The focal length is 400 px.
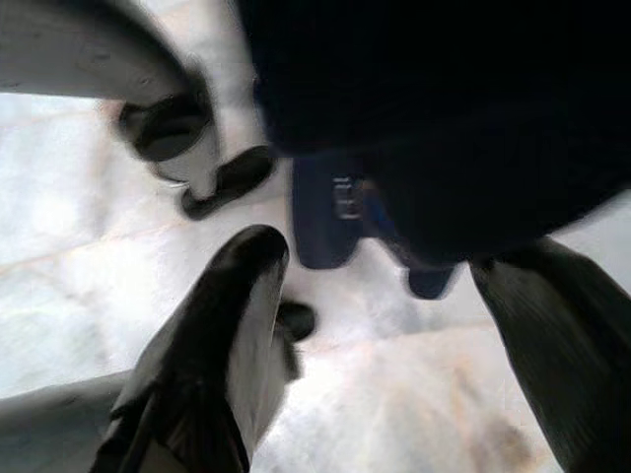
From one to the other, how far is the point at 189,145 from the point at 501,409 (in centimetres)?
60.3

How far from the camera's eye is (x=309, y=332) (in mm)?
642

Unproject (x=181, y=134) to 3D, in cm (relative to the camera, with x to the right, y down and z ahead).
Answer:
(-12.7, -9.1, 36.6)

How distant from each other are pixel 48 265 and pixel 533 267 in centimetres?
82.5

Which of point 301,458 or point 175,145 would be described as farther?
point 301,458

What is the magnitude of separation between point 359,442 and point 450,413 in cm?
15.3

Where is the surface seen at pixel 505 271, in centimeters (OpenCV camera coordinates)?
(3.9, 0.8, 8.3)

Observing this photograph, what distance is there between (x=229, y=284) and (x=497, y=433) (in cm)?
70.3

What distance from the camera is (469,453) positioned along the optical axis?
2.073ft

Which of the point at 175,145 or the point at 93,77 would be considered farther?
the point at 175,145

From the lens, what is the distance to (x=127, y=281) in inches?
27.17

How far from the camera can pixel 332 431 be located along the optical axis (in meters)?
0.641

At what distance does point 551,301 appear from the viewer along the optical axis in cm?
7.1

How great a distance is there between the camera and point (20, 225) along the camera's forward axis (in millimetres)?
721

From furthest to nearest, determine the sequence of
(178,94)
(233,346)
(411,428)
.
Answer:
1. (411,428)
2. (178,94)
3. (233,346)

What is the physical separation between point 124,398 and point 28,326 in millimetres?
818

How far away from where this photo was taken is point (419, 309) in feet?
2.086

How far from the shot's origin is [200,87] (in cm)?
38.0

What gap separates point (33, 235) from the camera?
28.22 inches

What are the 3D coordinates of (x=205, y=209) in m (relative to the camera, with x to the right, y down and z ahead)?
(-0.190, -0.039, 0.666)

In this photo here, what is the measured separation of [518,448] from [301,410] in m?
0.348

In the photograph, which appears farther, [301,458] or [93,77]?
[301,458]

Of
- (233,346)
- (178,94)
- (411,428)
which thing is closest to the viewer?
(233,346)
